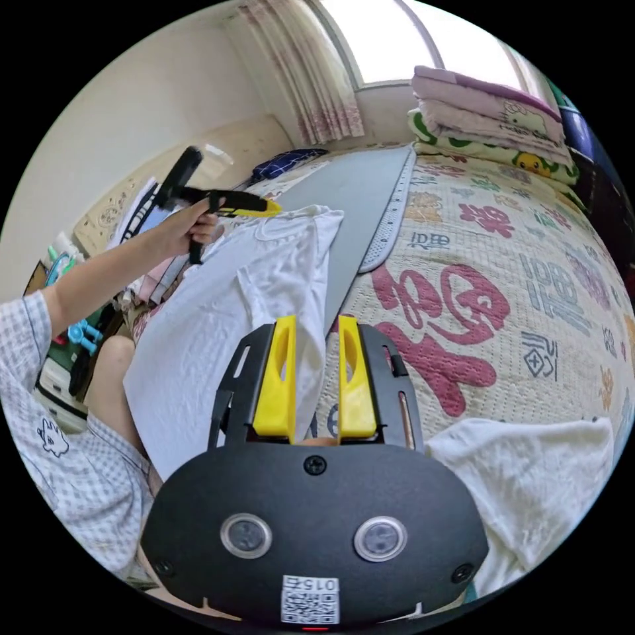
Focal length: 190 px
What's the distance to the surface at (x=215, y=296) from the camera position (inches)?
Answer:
18.6 in
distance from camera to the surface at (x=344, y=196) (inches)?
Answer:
23.8 in
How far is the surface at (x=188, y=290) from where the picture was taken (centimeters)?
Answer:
56.0 cm
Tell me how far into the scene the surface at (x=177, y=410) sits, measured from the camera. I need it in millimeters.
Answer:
300 mm
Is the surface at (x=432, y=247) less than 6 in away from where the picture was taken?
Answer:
No
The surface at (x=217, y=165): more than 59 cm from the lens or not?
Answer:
Yes
